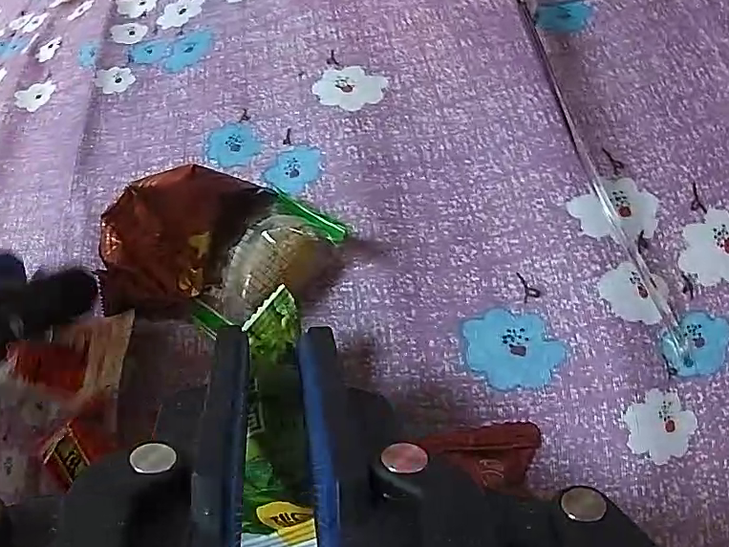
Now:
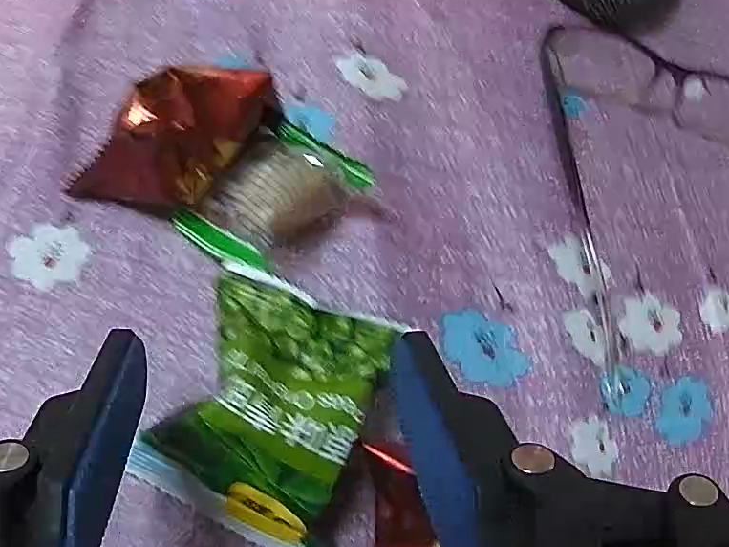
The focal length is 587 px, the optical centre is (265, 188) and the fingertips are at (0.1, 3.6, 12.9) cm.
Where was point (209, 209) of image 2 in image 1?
[211, 298]
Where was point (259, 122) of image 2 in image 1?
[223, 203]
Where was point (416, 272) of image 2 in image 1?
[424, 287]
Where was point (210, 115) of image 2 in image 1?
[171, 219]
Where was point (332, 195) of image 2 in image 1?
[314, 245]
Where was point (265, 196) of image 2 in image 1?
[238, 277]
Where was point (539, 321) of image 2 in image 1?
[569, 297]
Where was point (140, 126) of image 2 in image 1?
[112, 255]
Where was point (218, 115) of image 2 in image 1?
[176, 217]
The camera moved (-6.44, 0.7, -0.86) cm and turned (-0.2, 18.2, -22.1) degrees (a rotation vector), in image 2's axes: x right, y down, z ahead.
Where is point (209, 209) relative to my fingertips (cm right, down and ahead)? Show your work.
Same point in image 1: (211, 298)
Lens distortion: small
Corrected for the turn = (211, 298) rotated by (0.2, -18.2, 22.1) degrees = (-27, 237)
Disparity in x = -27 − 209 = -236 px
Pixels from centre = -27 − 265 = -292 px
Depth = (focal length × move right − pixels from centre × move ahead) ÷ disparity = (587 × (-6.44) − (-292) × (-0.86)) ÷ (-236) = (-3780.28 − 251.12) ÷ (-236) = -4031.4 ÷ (-236) = 17.1 cm
Right of the camera = (x − centre x) × depth ÷ focal length = (209 − 265) × 17.1 ÷ 587 = -1.6 cm
Down from the camera = (y − centre y) × depth ÷ focal length = (209 − 188) × 17.1 ÷ 587 = 0.6 cm
From the fingertips = (right, down, depth) − fingertips = (-1.6, 0.6, 17.1) − (0.1, 3.6, 12.9) = (-1.7, -3.0, 4.2) cm
Between the fingers? no
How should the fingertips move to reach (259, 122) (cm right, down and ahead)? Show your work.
Same point in image 1: (223, 203)
Lens distortion: small
Corrected for the turn = (223, 203) rotated by (0.2, -18.2, 22.1) degrees = (27, 146)
Disparity in x = 27 − 259 = -232 px
Pixels from centre = 27 − 265 = -238 px
Depth = (focal length × move right − pixels from centre × move ahead) ÷ disparity = (587 × (-6.44) − (-238) × (-0.86)) ÷ (-232) = (-3780.28 − 204.68) ÷ (-232) = -3984.96 ÷ (-232) = 17.2 cm
Right of the camera = (x − centre x) × depth ÷ focal length = (259 − 265) × 17.2 ÷ 587 = -0.2 cm
Down from the camera = (y − centre y) × depth ÷ focal length = (122 − 188) × 17.2 ÷ 587 = -1.9 cm
From the fingertips = (right, down, depth) − fingertips = (-0.2, -1.9, 17.2) − (0.1, 3.6, 12.9) = (-0.3, -5.5, 4.3) cm
Between the fingers? no
